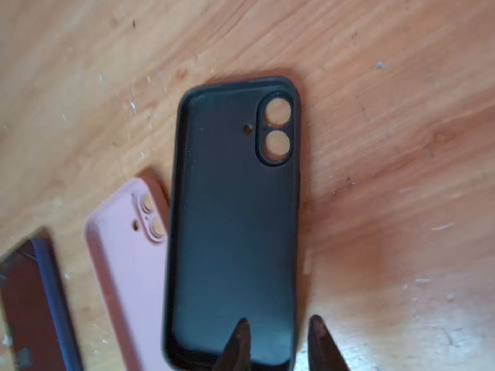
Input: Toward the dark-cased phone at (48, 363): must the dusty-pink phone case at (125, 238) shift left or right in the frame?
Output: left
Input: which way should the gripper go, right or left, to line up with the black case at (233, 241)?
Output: left
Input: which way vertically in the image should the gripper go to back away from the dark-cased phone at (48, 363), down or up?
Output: up
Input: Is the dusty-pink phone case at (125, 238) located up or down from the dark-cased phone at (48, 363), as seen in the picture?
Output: up
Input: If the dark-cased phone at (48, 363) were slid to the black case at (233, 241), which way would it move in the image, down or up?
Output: up
